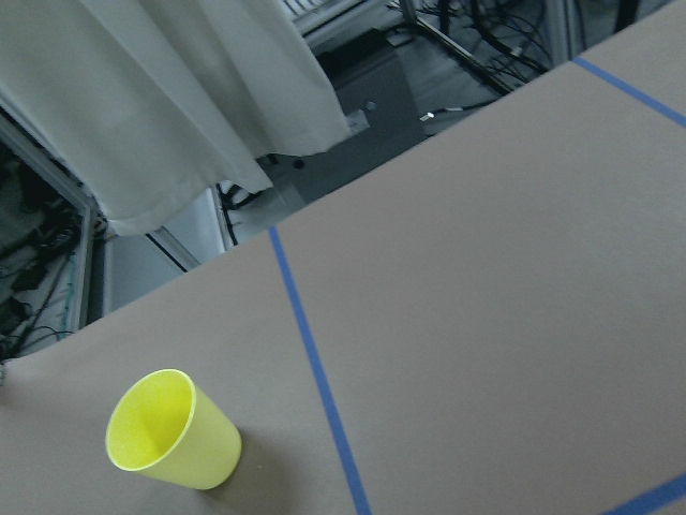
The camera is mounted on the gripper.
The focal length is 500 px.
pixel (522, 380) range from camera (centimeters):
37.4
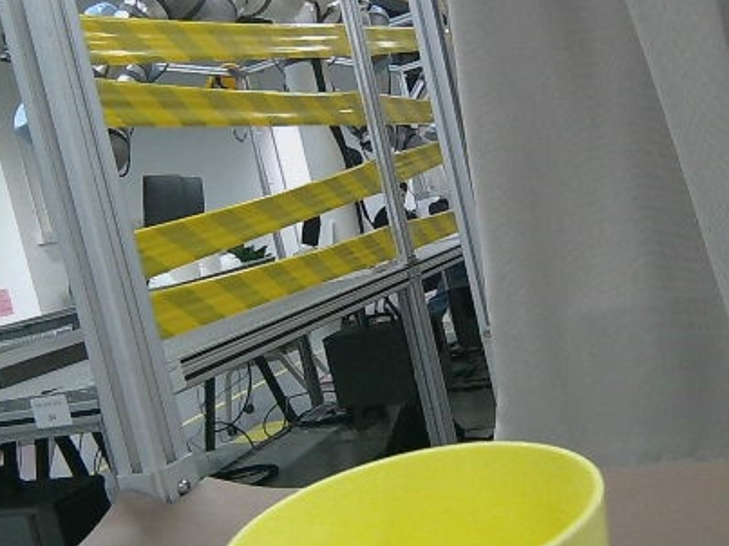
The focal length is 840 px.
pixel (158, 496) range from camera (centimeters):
72.7
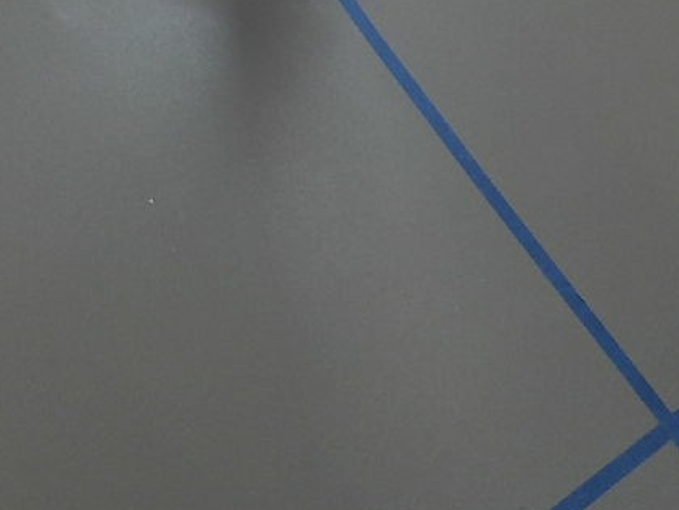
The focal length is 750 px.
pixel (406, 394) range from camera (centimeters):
37.9
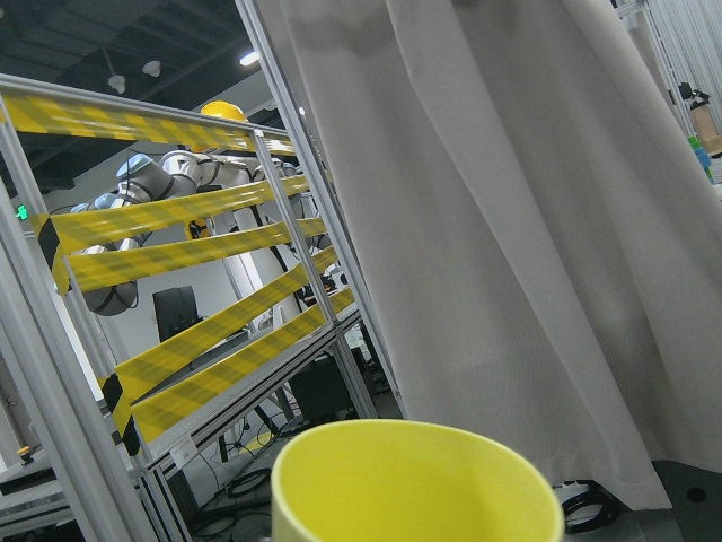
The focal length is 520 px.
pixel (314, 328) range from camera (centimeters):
201.3
